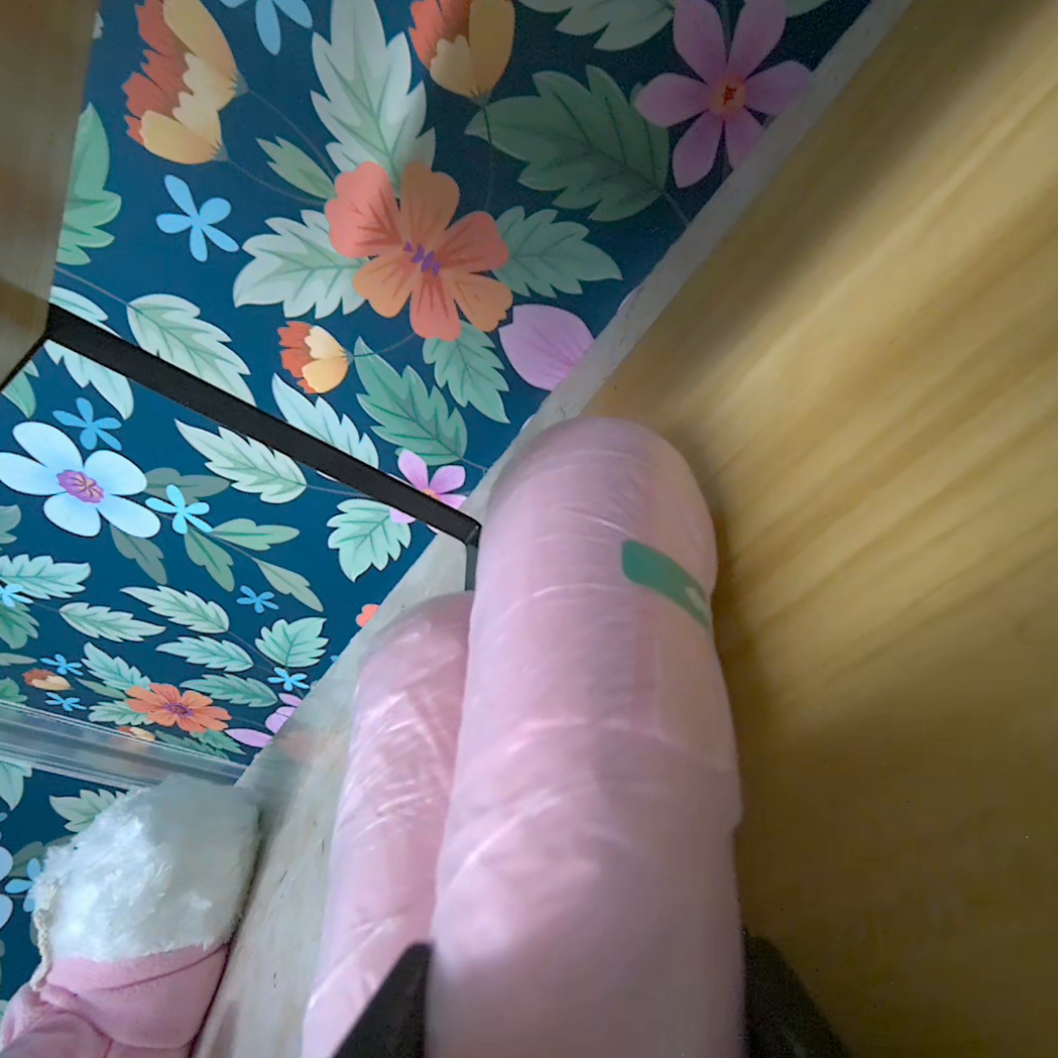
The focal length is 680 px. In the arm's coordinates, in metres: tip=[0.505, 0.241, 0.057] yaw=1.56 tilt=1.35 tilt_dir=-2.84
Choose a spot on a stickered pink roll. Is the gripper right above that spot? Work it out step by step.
Stickered pink roll: at (586, 735)
Going straight down, the gripper lands at: (572, 977)
Offset right in the picture ≈ 0.018 m
Offset up in the picture ≈ 0.023 m
Picture right, in the arm's axes = (cos(yaw), sin(yaw)) = (cos(1.56), sin(1.56)) = (0.011, 1.000)
Picture up, in the arm's axes = (-sin(yaw), cos(yaw)) = (-1.000, 0.011)
Move = offset right × picture right + offset up × picture up = 0.018 × (0.011, 1.000) + 0.023 × (-1.000, 0.011) = (-0.023, 0.018) m
Goal = tip + move = (0.505, 0.241) + (-0.023, 0.018) = (0.482, 0.259) m
Distance to move = √((-0.023)² + 0.018²) = 0.029 m
Lined up (within 0.02 m)? 0.029 ≥ 0.02, so no
